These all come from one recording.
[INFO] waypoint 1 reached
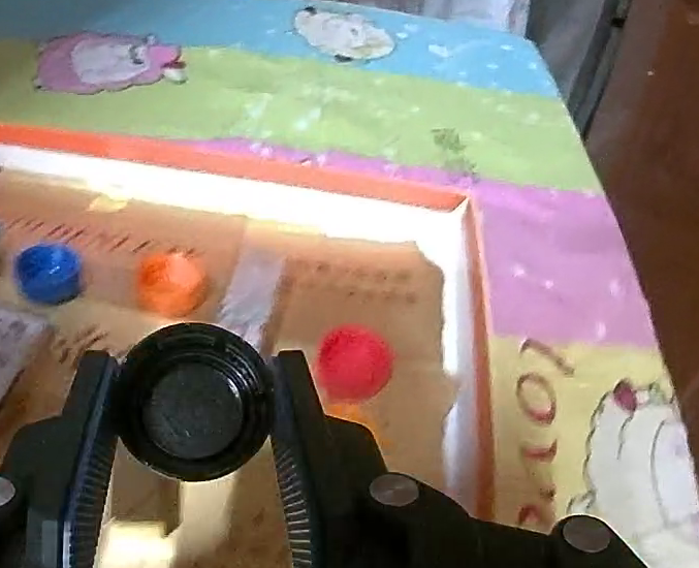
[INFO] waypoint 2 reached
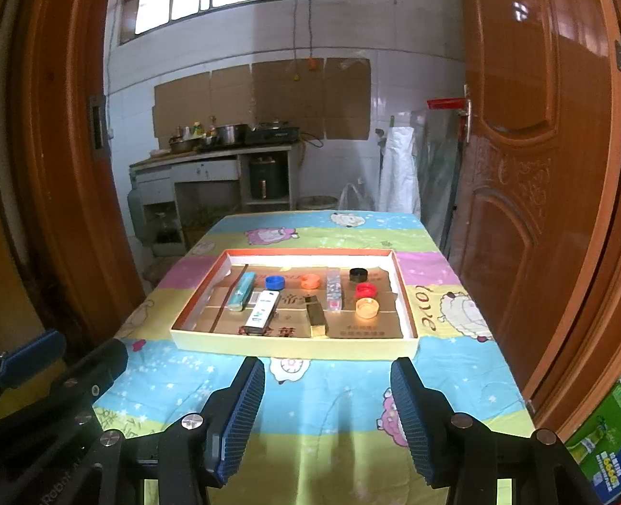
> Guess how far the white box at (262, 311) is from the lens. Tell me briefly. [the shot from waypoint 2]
It's roughly 38.2 centimetres from the lens.
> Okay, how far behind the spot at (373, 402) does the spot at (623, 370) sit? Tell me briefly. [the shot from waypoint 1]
The spot at (623, 370) is 4.1 centimetres farther back.
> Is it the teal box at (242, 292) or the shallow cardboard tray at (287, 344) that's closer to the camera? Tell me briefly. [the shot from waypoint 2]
the shallow cardboard tray
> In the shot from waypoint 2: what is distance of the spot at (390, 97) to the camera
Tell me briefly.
Approximately 195.9 centimetres.
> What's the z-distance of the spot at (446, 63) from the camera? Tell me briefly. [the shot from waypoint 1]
About 50.0 centimetres.
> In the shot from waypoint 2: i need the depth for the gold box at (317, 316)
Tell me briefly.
Roughly 36.2 centimetres.
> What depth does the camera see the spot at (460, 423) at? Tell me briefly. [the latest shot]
The camera is 6.7 centimetres from the spot at (460, 423).
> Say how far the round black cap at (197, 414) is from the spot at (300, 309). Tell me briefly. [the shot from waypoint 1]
About 17.1 centimetres apart.
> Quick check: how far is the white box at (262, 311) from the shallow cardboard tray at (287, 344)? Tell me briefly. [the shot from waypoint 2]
About 8.4 centimetres, straight-line.
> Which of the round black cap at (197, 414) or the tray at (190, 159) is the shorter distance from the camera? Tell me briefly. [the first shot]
Closer: the round black cap
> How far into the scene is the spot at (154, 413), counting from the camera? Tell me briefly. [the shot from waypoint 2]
Roughly 24.9 centimetres from the viewpoint.
